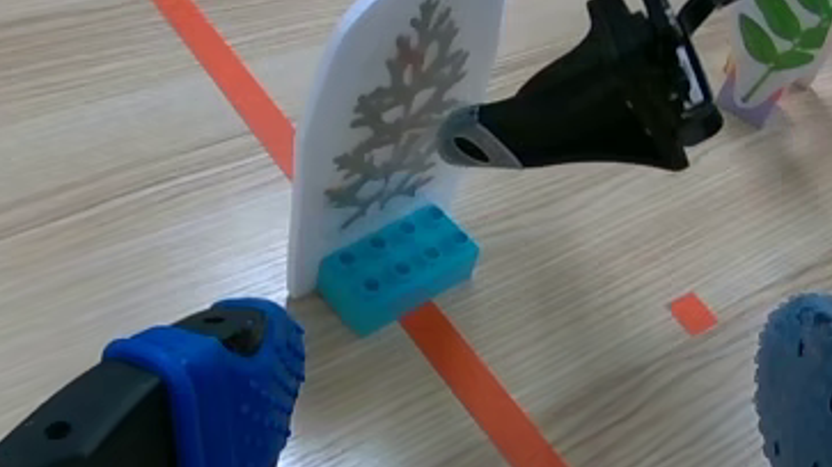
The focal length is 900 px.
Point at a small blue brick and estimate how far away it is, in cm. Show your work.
Location: (377, 278)
Opposite edges: (331, 303), (465, 234)
Apparent size = √((465 - 331)² + (303 - 234)²) = 151 px
True size ≈ 6.7 cm
Depth = focal length · true size / apparent size = 900 · 6.7 / 151 = 39.9 cm
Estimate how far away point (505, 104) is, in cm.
30.3
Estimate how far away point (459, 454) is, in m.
0.353
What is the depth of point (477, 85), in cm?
35.5
